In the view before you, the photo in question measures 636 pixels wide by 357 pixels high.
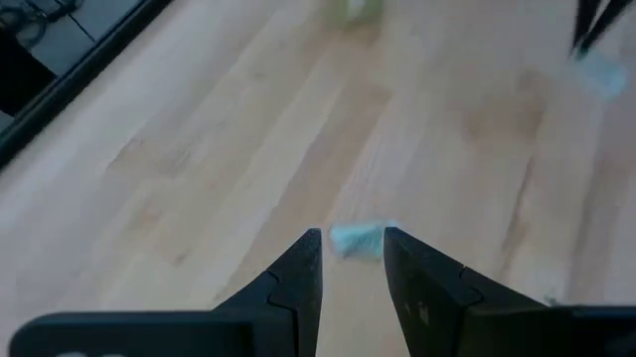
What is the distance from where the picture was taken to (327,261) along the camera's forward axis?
0.267 meters

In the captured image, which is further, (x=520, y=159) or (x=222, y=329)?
(x=520, y=159)

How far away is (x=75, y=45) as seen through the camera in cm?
152.2

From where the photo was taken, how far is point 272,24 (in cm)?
40.5

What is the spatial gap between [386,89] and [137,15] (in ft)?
1.135

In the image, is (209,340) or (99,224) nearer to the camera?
(209,340)

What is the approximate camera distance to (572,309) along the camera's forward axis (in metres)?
0.036

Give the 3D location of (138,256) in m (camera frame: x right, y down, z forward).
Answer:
(-0.164, 0.067, 0.288)

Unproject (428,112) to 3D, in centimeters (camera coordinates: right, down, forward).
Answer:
(10.7, -6.9, 31.9)

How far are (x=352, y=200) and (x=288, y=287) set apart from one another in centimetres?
22.4

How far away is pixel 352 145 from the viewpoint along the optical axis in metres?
0.313

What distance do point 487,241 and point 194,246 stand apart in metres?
0.249

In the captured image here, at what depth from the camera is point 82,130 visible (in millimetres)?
365

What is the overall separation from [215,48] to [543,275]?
41.4cm

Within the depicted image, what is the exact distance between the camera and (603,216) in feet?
0.838

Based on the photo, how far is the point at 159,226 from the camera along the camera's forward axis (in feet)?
0.983

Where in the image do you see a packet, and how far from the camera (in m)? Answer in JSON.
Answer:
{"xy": [355, 239], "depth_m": 0.266}

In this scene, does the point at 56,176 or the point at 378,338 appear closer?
the point at 378,338
